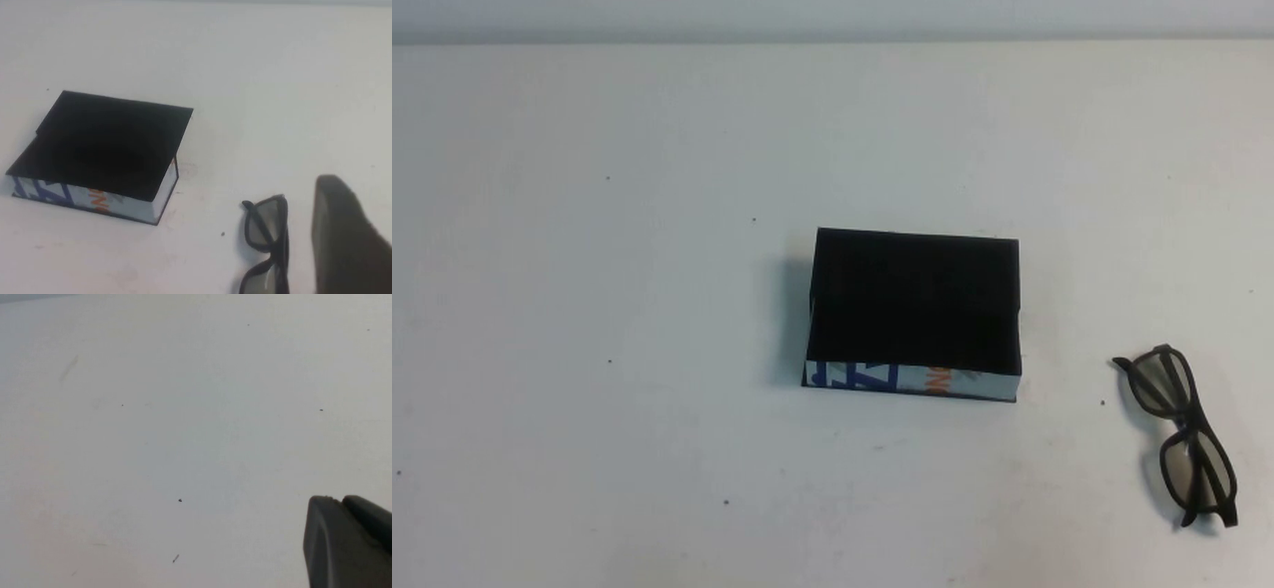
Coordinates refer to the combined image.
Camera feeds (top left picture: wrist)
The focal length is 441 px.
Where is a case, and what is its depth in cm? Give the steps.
Pixel: (102, 144)
Endpoints: (34, 138), (177, 167)
Apparent size = √((177 - 34)² + (167 - 138)²) = 146 px
Physical size ≈ 16.3 cm
Distance from the camera = focal length × physical size / apparent size = 441 × 16.3 / 146 = 49.2 cm
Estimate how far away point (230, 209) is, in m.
0.462
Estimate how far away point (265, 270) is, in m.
0.400
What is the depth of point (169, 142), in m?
0.479
